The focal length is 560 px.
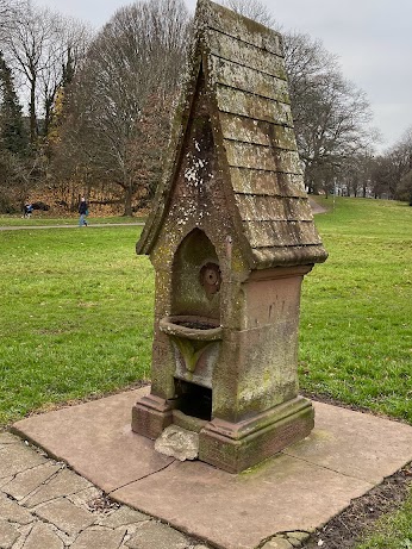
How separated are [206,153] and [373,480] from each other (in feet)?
9.23

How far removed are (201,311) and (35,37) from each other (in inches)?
1721

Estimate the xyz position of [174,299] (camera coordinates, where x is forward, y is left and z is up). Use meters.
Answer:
(4.93, 0.28, -0.21)

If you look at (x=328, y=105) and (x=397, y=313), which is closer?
(x=397, y=313)

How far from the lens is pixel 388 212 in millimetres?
48056

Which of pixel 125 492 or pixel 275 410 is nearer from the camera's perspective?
pixel 125 492

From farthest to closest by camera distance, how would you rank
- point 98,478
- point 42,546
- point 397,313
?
point 397,313 → point 98,478 → point 42,546

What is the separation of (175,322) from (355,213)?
43085mm

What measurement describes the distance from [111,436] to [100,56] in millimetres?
35064

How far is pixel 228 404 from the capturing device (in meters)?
4.46

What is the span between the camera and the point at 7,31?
68.1 ft

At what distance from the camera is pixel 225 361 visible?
447cm

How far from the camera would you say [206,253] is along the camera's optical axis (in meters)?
4.95

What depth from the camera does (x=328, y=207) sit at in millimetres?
49228

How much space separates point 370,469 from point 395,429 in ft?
3.19

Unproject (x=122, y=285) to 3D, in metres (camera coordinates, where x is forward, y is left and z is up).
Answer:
(13.08, 1.94, -0.24)

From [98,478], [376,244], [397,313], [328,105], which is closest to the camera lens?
[98,478]

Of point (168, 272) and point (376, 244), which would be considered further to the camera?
point (376, 244)

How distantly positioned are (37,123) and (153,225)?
146ft

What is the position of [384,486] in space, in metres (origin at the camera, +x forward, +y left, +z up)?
(4.28, -1.32, -1.56)

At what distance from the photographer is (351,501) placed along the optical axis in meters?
4.01

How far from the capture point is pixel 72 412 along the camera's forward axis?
18.2 ft

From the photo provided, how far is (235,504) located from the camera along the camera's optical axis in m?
3.92
